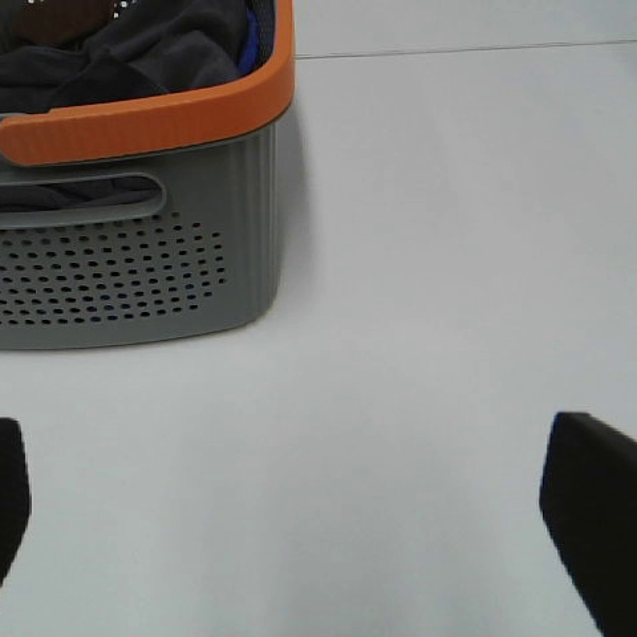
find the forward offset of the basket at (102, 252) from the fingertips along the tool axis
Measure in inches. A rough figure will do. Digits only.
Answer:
10
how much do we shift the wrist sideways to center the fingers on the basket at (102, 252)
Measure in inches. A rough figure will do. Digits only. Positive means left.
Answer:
+4
